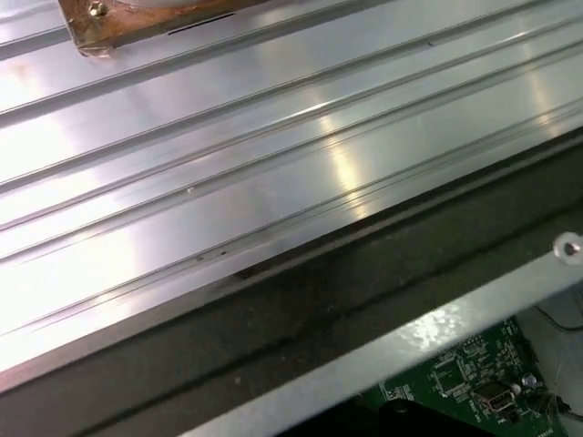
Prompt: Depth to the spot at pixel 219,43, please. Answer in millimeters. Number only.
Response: 225

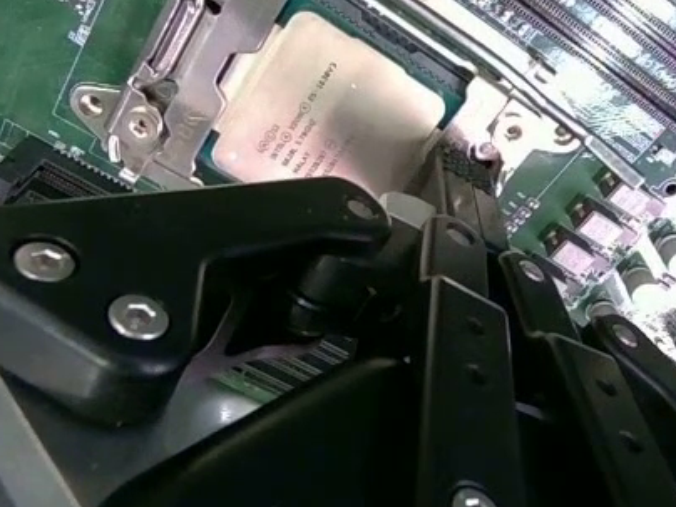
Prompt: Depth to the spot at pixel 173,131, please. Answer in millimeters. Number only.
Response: 150

